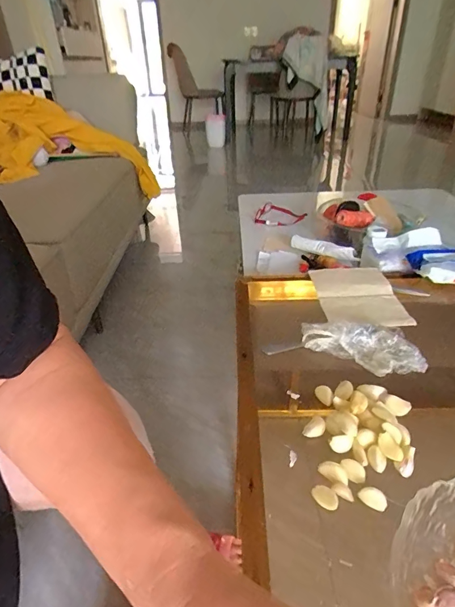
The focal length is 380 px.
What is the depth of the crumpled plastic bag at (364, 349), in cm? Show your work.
Endpoints: (301, 332), (428, 364)
Physical size ~ 17.1 cm
Size in the image = sqrt((428 - 301)**2 + (364 - 332)**2) = 131 px
Depth = focal length * physical size / size in the image = 380 * 17.1 / 131 = 49.6 cm
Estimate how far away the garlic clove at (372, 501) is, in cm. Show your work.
Endpoints: (359, 491), (387, 507)
Physical size ~ 2.8 cm
Size in the image = sqrt((387 - 359)**2 + (507 - 491)**2) = 32 px
Depth = focal length * physical size / size in the image = 380 * 2.8 / 32 = 33.2 cm
